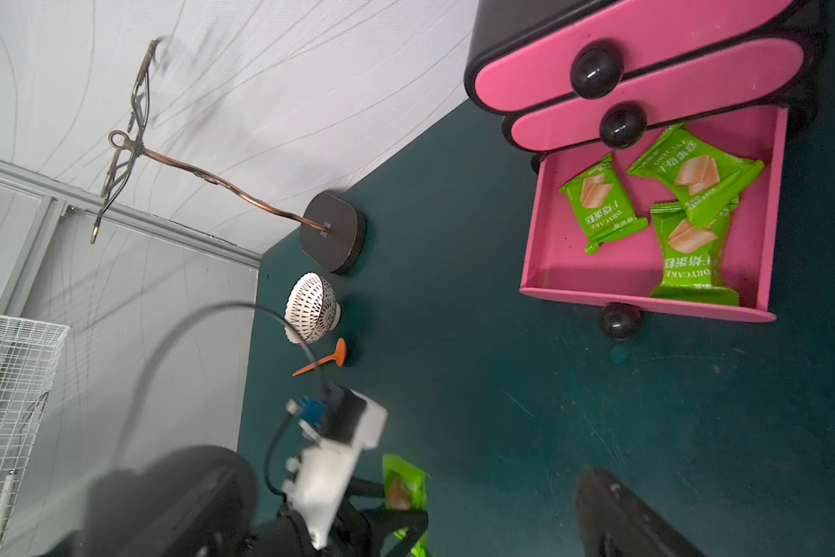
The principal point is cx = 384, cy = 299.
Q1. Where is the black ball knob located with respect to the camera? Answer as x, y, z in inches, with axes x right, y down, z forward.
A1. (7.1, 0.8, 11.4)

